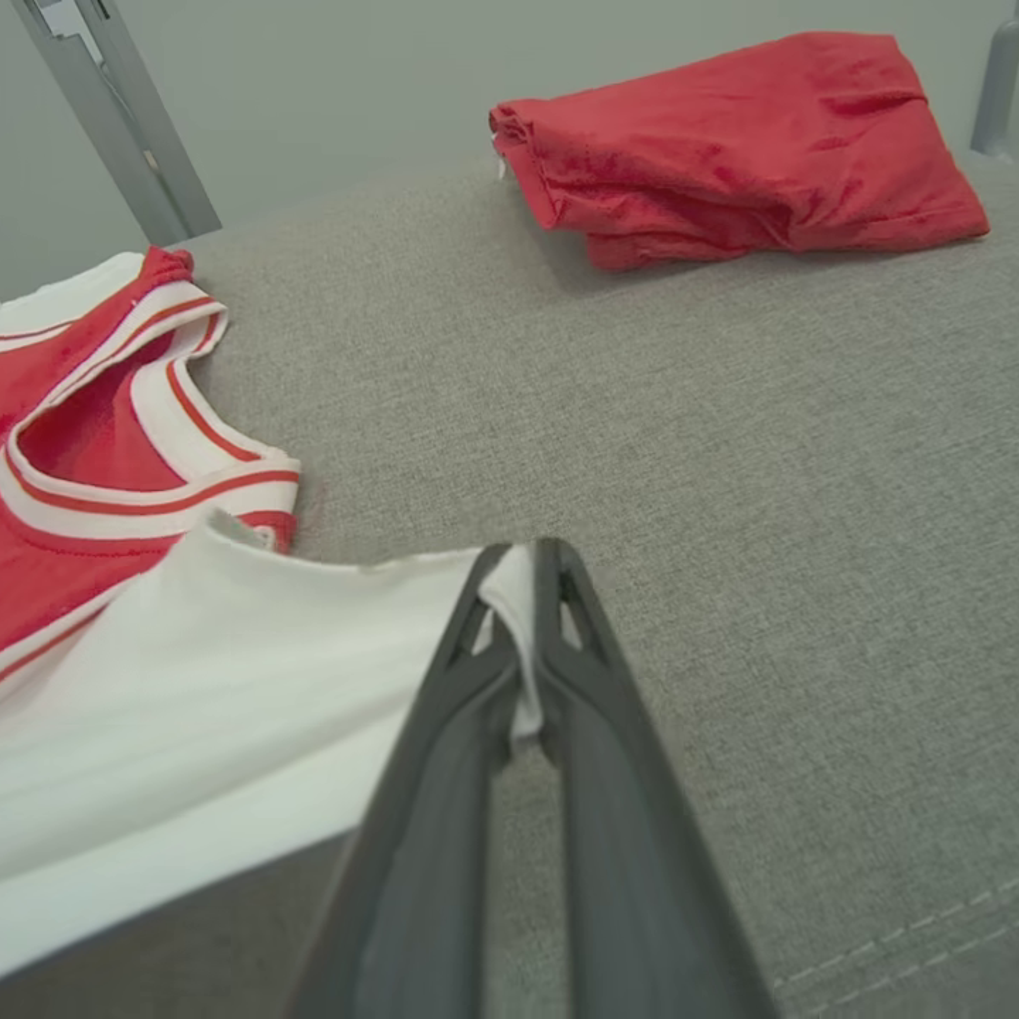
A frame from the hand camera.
Based on the photo, the length of the red cloth is estimated at 157 millimetres.
Looking through the camera, the red cloth is about 247 millimetres away.
